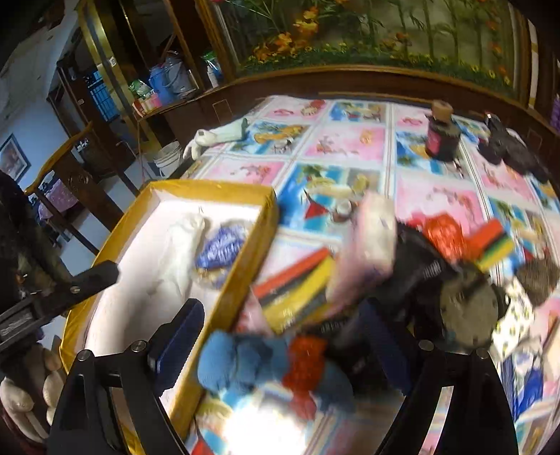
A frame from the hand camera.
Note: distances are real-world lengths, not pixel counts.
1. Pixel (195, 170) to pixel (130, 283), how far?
around 23.6 centimetres
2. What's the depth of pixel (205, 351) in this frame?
around 13.5 centimetres
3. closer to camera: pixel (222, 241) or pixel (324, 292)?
pixel (324, 292)
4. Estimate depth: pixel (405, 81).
around 80.8 centimetres
